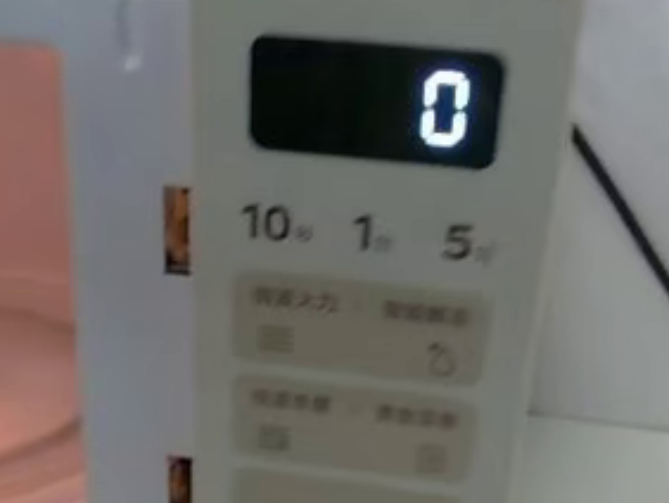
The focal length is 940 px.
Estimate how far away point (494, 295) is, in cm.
21.1
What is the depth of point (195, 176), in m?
0.21
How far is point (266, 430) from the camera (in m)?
0.23
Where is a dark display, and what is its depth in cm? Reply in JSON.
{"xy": [347, 100], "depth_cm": 19.8}
